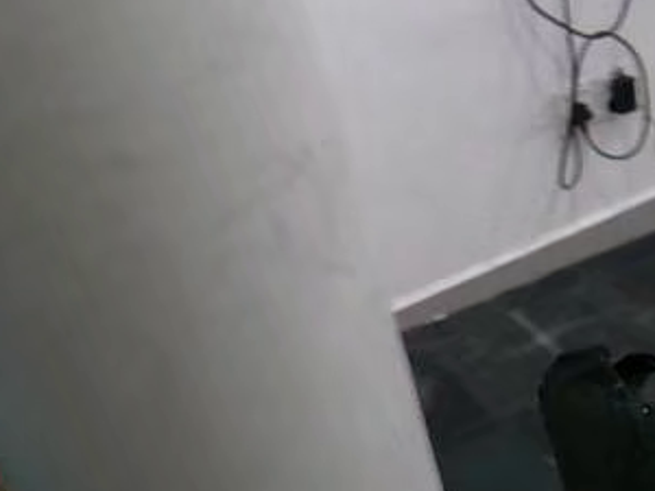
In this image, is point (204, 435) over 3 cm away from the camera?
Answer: Yes.
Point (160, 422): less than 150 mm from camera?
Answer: Yes.
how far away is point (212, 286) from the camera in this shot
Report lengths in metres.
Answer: Estimated at 0.059 m.
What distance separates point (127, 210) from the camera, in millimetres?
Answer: Close to 59 mm.
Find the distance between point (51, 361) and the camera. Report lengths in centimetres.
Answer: Approximately 5.9 cm.
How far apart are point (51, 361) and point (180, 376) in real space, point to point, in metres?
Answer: It comes to 0.009 m.
